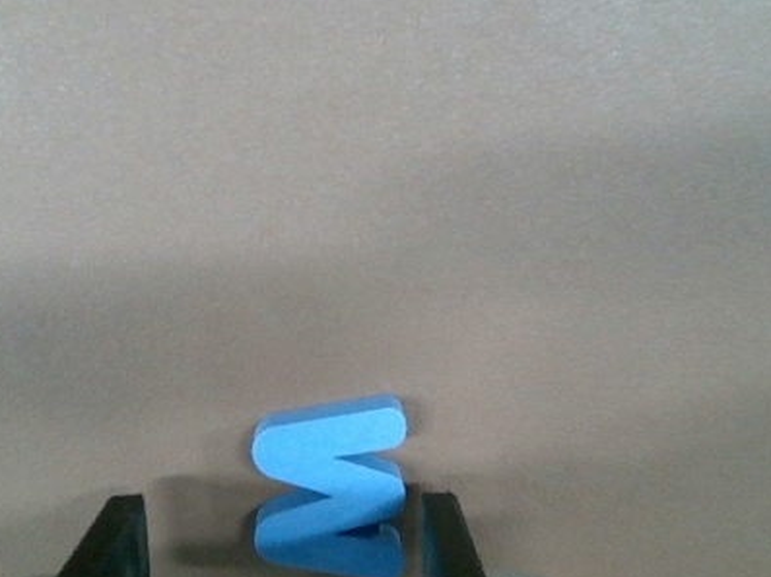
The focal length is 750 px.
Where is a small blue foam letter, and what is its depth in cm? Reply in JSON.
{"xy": [325, 527], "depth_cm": 15.5}
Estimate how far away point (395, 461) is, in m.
0.161
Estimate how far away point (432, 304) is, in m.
0.156
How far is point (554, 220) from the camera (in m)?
0.153
